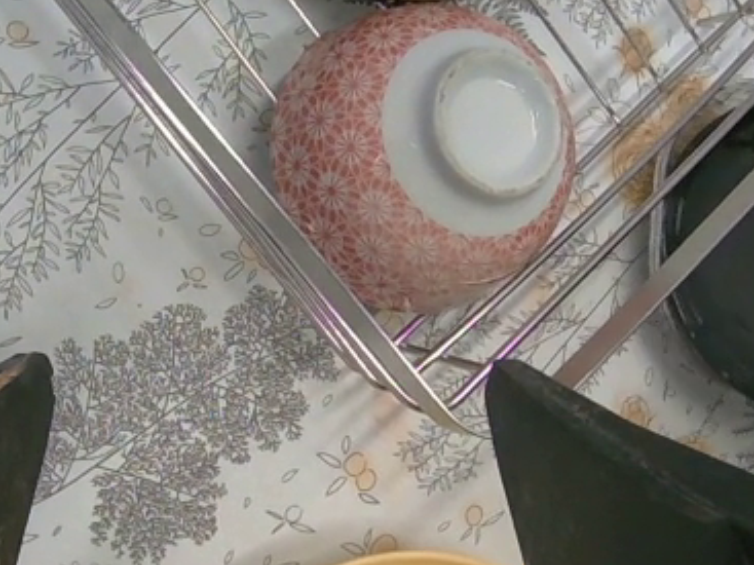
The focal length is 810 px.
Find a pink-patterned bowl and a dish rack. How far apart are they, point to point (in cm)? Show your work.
Pink-patterned bowl: pixel (422, 122), depth ≈ 25.3 cm
Dish rack: pixel (676, 23), depth ≈ 38.6 cm
Offset in the image plane ≈ 16.5 cm
Depth offset = 38.6 - 25.3 = 13.3 cm
Total distance = √(offset in the image plane² + depth offset²) = √(16.5² + 13.3²) = 21.2 cm
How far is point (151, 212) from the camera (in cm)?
30.4
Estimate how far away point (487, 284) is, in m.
0.28
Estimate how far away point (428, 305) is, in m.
0.29
